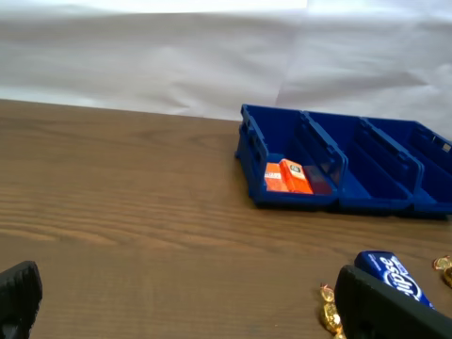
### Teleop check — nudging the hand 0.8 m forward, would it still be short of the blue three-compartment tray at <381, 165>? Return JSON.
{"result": false}

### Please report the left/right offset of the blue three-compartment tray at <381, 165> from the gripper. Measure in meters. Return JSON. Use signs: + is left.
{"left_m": -0.259}

